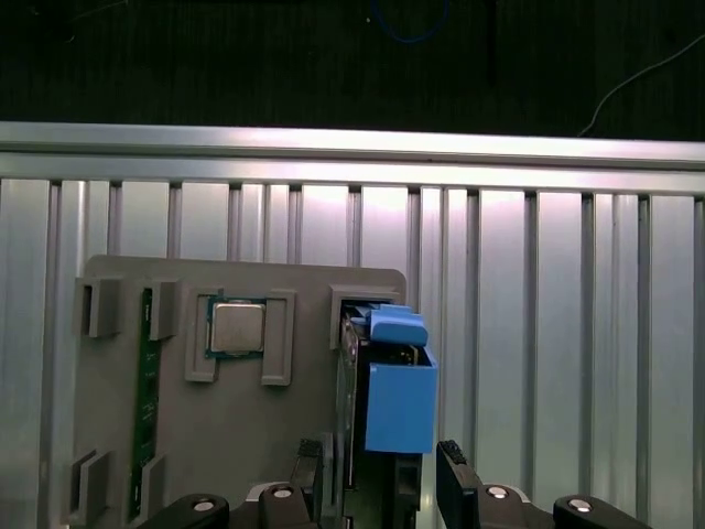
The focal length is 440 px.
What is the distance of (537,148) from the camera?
29.2 cm

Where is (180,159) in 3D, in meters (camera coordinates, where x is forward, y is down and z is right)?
(0.285, -0.072, -0.113)

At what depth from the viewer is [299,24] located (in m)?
1.067

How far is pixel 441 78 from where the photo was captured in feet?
3.516

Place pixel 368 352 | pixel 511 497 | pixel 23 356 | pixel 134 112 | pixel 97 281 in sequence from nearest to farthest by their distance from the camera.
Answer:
1. pixel 511 497
2. pixel 368 352
3. pixel 97 281
4. pixel 23 356
5. pixel 134 112

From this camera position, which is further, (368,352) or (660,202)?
(660,202)

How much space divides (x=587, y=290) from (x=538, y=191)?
7.5cm

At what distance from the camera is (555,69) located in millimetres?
1088

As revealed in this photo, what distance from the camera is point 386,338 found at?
135mm

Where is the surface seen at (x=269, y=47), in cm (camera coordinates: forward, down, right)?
(106.1, -54.2, -20.4)

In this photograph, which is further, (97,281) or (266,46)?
(266,46)

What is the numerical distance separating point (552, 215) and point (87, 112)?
113.2 cm

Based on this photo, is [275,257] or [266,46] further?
[266,46]

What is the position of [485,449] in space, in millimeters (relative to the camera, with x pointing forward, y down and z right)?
(287, 119, 88)

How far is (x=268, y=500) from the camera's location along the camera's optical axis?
0.101 metres

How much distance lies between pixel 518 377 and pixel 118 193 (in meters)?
0.291

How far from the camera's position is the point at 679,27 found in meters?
1.112

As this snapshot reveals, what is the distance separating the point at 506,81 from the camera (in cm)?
108.0

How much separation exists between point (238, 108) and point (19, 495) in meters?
0.942

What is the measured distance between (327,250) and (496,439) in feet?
0.550

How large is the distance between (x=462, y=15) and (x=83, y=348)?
1.151 meters

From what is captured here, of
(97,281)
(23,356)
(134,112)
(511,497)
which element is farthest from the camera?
(134,112)

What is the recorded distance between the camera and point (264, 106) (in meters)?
1.051
